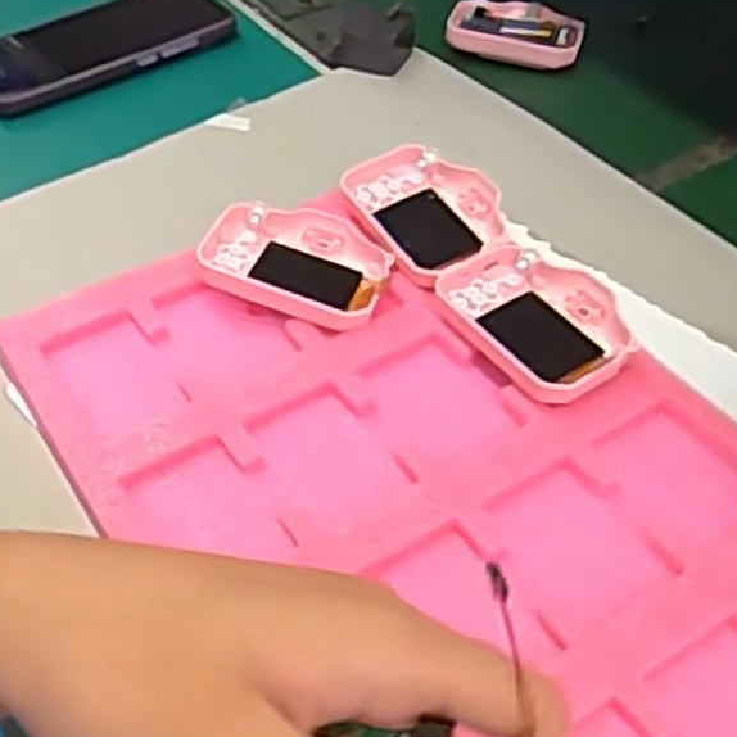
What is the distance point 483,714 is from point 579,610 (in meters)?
0.121

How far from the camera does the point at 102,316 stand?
447mm

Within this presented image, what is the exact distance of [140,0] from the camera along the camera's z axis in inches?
25.83

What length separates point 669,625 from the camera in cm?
33.8

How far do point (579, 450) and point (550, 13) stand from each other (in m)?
0.369

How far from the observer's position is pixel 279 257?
0.476m

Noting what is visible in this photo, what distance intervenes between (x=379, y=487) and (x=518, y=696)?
0.155m

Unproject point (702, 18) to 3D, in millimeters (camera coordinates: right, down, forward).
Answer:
(224, -234, 683)

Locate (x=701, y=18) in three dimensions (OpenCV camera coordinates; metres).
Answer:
(0.224, -0.235, 0.683)

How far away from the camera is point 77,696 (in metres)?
0.212

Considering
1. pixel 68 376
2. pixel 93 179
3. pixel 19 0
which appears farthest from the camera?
pixel 19 0

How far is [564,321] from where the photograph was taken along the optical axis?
1.441ft

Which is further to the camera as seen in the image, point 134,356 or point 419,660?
point 134,356

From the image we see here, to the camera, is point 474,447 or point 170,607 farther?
point 474,447

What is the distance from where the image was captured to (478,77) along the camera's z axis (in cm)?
62.1

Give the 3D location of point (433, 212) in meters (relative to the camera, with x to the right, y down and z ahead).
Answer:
(0.032, -0.076, 0.494)

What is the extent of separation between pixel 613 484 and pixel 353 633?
0.187 metres

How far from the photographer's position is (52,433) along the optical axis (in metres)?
0.401

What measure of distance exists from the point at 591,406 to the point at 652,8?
15.65 inches

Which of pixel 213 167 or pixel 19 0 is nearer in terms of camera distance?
pixel 213 167

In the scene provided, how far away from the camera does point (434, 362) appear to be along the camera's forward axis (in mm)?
433

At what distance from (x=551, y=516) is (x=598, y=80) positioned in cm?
36.4

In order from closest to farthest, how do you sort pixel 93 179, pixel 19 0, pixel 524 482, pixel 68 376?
pixel 524 482
pixel 68 376
pixel 93 179
pixel 19 0
